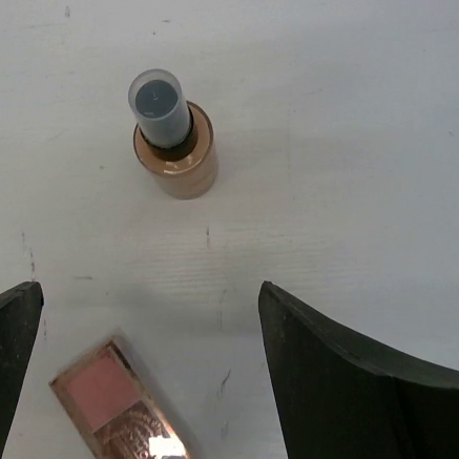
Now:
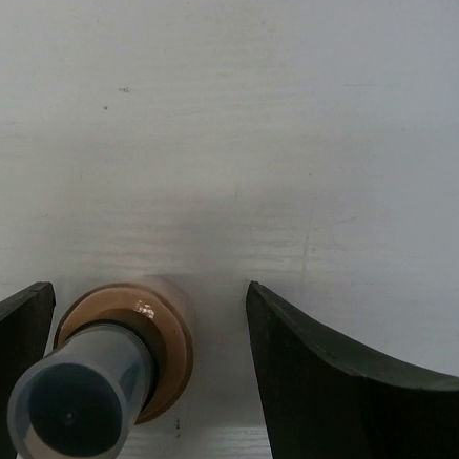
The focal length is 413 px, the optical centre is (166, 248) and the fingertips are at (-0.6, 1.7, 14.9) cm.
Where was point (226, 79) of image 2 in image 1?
[233, 8]
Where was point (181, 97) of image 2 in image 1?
[203, 22]
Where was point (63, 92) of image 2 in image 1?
[126, 26]
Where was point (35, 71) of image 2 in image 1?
[107, 14]
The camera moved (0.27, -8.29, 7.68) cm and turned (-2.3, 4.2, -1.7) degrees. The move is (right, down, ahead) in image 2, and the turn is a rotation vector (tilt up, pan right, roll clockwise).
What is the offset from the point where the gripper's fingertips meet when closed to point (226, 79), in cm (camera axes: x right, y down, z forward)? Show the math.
In image 1: (233, 8)
Lens distortion: small
Without the rotation = (233, 8) rotated by (2.3, -4.2, 1.7) degrees = (211, -10)
Parallax in y = -10 - 79 = -89 px
Pixels from centre = -10 - 248 = -258 px
Depth = (focal length * move down - pixels from centre * move ahead) / parallax = (413 * (-8.29) - (-258) * 7.68) / (-89) = (-3423.77 - (-1981.44)) / (-89) = -1442.33 / (-89) = 16.2 cm
Right of the camera = (x - centre x) * depth / focal length = (226 - 166) * 16.2 / 413 = 2.4 cm
Down from the camera = (y - centre y) * depth / focal length = (79 - 248) * 16.2 / 413 = -6.6 cm
From the fingertips = (right, down, depth) - fingertips = (2.4, -6.6, 16.2) - (-0.6, 1.7, 14.9) = (3.0, -8.3, 1.3) cm
Between the fingers? no
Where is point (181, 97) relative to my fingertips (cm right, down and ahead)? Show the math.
In image 1: (203, 22)
Lens distortion: small
Without the rotation = (203, 22) rotated by (2.3, -4.2, 1.7) degrees = (180, 2)
Parallax in y = 2 - 97 = -95 px
Pixels from centre = 2 - 248 = -246 px
Depth = (focal length * move down - pixels from centre * move ahead) / parallax = (413 * (-8.29) - (-246) * 7.68) / (-95) = (-3423.77 - (-1889.28)) / (-95) = -1534.49 / (-95) = 16.2 cm
Right of the camera = (x - centre x) * depth / focal length = (181 - 166) * 16.2 / 413 = 0.6 cm
Down from the camera = (y - centre y) * depth / focal length = (97 - 248) * 16.2 / 413 = -5.9 cm
From the fingertips = (right, down, depth) - fingertips = (0.6, -5.9, 16.2) - (-0.6, 1.7, 14.9) = (1.2, -7.6, 1.3) cm
Between the fingers? no
